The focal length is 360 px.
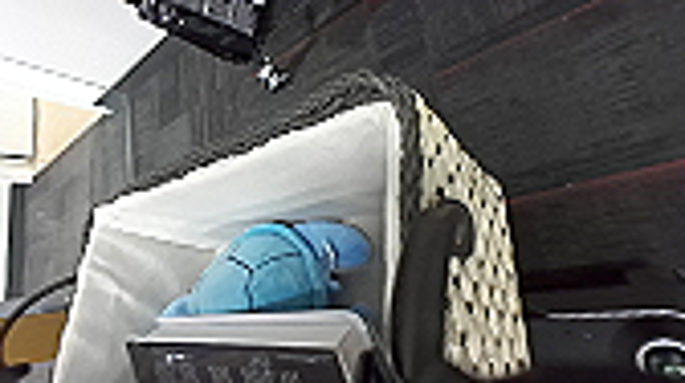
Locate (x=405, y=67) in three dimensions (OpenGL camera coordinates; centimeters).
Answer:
(18.0, 31.5, -87.9)

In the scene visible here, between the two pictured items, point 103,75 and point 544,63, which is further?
point 103,75

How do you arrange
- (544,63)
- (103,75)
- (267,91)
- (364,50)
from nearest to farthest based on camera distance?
(544,63), (364,50), (267,91), (103,75)

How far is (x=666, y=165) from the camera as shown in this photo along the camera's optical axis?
578 mm

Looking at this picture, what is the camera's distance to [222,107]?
1311 mm

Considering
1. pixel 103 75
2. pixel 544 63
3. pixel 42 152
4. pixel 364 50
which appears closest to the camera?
pixel 544 63

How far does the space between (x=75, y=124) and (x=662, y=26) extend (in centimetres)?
260.4

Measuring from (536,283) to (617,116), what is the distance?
0.332m

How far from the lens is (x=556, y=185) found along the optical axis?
66.8 centimetres

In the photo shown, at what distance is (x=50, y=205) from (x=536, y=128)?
9.019 feet

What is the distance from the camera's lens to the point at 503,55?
0.745 meters

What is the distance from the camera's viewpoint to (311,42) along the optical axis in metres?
1.072

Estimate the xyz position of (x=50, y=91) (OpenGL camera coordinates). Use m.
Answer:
(-1.285, 0.470, -1.614)

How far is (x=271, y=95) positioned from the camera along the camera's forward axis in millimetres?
1159

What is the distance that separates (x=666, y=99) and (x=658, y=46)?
9.4cm

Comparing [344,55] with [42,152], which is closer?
[344,55]

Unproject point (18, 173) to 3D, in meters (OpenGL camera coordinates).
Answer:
(-2.219, 0.152, -2.496)

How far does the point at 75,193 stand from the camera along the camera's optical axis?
2066mm

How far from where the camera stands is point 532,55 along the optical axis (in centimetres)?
71.3

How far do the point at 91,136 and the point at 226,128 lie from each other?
1.207 metres

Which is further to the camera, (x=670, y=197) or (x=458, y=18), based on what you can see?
(x=458, y=18)

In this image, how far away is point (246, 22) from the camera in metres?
0.834

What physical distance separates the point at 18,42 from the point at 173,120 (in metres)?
0.595
